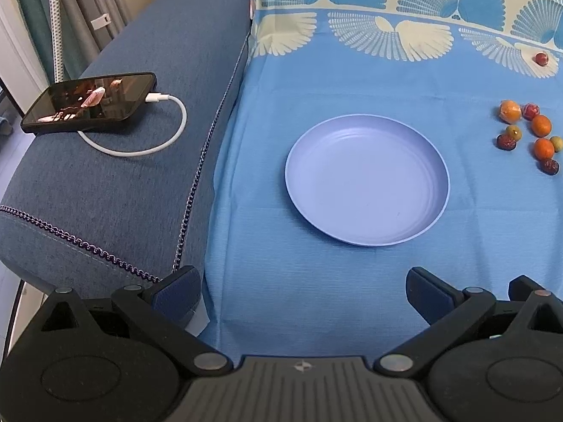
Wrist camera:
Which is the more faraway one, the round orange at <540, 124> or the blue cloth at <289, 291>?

The round orange

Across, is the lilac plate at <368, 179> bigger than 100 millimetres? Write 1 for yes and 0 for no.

1

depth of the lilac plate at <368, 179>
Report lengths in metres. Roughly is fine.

0.39 metres

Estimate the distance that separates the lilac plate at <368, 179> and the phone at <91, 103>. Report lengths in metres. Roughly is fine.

0.33 metres

